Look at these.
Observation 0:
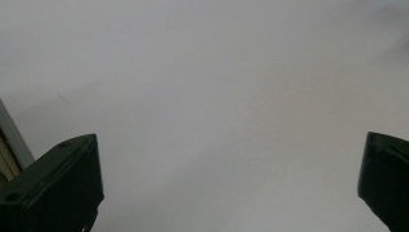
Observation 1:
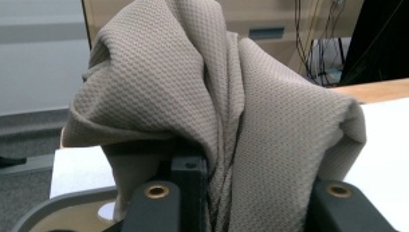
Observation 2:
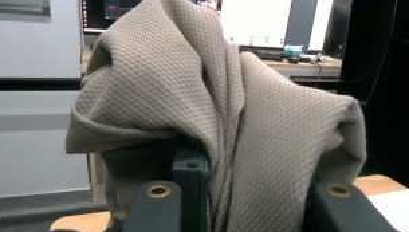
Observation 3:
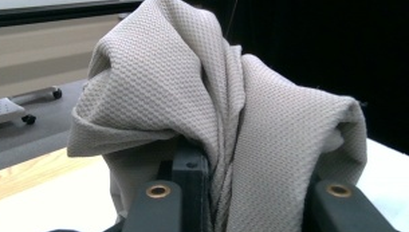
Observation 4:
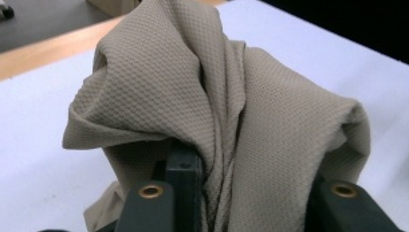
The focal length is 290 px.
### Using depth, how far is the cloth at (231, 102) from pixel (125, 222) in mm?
Around 48 mm.

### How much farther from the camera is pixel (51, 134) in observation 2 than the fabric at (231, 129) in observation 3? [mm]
1272 mm.

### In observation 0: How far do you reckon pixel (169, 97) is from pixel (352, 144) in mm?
Around 163 mm.

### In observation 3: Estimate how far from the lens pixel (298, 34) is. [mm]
Around 1517 mm.

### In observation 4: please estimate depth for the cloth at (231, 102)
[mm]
Around 90 mm.

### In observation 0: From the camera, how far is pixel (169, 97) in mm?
Around 260 mm.

